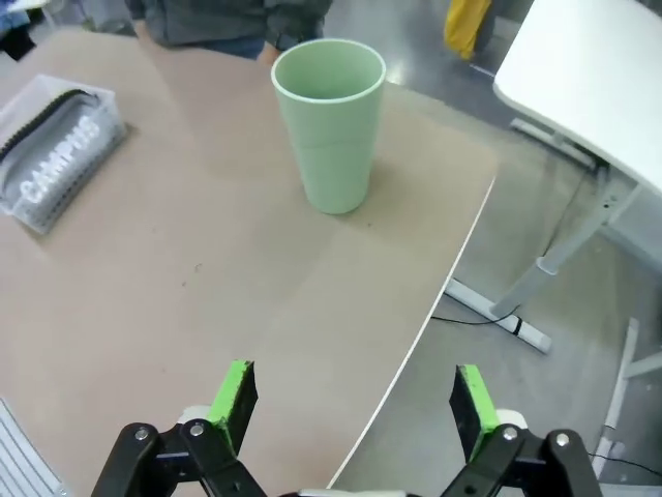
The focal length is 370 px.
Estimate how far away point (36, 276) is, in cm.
37.3
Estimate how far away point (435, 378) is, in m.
1.06
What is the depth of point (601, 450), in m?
0.89
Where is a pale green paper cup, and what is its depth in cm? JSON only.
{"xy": [332, 124], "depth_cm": 26.1}
